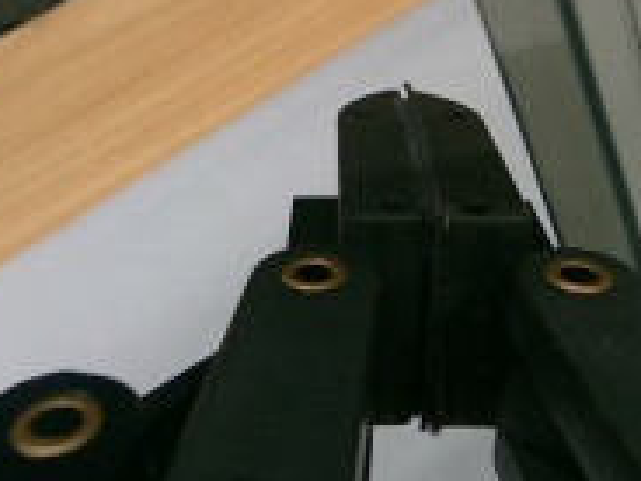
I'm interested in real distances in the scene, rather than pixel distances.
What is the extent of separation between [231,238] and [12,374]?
55 mm

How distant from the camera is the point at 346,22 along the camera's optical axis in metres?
0.233

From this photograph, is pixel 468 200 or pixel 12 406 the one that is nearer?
pixel 12 406

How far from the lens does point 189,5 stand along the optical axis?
0.246 meters

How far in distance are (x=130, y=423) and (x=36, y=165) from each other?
0.576 ft

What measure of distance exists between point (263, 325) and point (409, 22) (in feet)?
0.484

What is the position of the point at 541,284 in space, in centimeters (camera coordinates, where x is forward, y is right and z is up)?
(7.7, 2.3, -0.4)

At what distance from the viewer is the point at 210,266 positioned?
0.174 metres

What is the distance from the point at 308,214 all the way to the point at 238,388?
0.127ft

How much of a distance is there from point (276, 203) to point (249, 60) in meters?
0.070

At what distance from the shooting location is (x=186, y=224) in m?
0.180

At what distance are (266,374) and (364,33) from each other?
18.2 cm

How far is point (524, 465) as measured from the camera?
0.081 metres

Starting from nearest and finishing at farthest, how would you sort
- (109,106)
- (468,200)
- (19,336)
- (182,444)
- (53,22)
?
(182,444), (468,200), (19,336), (109,106), (53,22)

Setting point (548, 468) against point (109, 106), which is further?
point (109, 106)

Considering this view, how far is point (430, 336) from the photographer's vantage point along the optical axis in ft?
0.291

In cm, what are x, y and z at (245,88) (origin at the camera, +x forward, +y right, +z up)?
(22.5, -2.2, 4.6)

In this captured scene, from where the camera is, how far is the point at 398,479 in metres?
0.145

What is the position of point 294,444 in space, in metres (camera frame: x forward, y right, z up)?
(0.059, -0.002, -0.015)

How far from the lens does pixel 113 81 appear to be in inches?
9.22

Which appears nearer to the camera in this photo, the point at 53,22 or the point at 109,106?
the point at 109,106

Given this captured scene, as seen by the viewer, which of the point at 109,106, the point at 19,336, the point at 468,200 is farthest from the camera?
the point at 109,106

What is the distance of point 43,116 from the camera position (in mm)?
231
